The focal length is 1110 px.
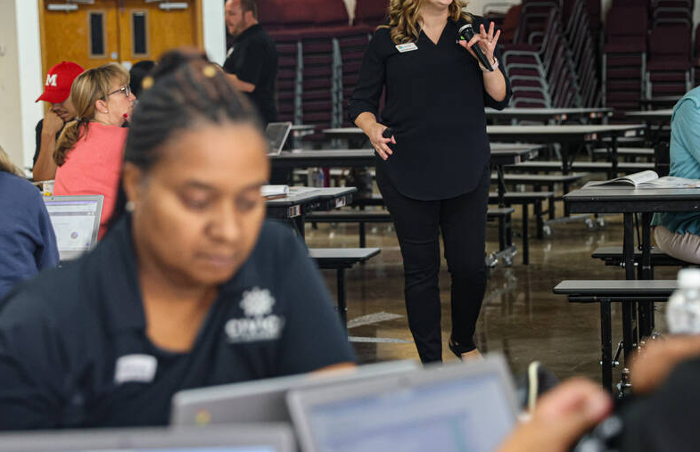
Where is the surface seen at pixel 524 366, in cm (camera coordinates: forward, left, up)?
(461, -73, -58)

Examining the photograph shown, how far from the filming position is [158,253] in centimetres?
138

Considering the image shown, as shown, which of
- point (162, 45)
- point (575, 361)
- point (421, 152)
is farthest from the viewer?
point (162, 45)

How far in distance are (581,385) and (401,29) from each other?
3103 mm

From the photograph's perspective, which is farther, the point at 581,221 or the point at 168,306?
the point at 581,221

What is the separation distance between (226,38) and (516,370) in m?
8.13

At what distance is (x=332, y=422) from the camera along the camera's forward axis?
3.61ft

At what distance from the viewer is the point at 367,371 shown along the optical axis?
117 centimetres

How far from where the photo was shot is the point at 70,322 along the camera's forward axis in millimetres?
1370

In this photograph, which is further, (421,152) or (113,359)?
(421,152)

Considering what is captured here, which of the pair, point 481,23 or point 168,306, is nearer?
point 168,306

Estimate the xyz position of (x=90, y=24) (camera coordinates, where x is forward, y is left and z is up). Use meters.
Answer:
(11.55, 2.67, 2.07)

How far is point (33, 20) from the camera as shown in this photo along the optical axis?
36.6ft

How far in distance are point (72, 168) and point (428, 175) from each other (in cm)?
127

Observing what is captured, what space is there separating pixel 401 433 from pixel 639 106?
41.2ft

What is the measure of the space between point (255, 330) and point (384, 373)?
325 millimetres

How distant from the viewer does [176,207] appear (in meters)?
1.33

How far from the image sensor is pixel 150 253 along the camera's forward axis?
1.43 meters

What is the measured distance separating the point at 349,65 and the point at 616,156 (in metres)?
4.97

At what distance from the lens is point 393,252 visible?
8031 mm

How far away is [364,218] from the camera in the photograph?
7081 millimetres

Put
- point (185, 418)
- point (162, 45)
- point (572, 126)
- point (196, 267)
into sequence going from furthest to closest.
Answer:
point (162, 45) → point (572, 126) → point (196, 267) → point (185, 418)

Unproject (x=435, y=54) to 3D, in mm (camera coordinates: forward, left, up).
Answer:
(3951, -305, 610)
